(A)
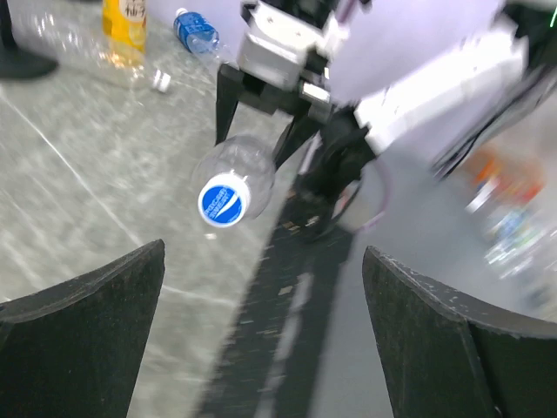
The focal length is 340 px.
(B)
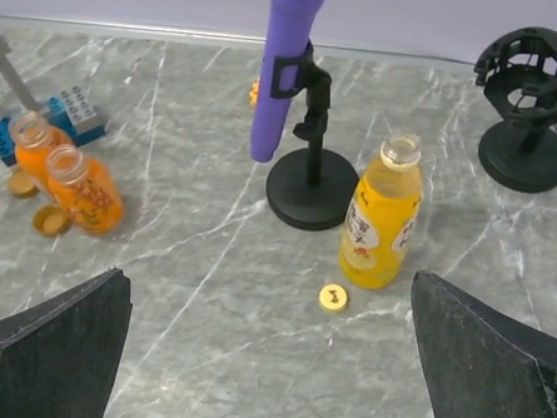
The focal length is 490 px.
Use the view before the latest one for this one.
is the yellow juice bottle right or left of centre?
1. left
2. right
1. left
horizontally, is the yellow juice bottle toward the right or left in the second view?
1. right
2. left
1. right
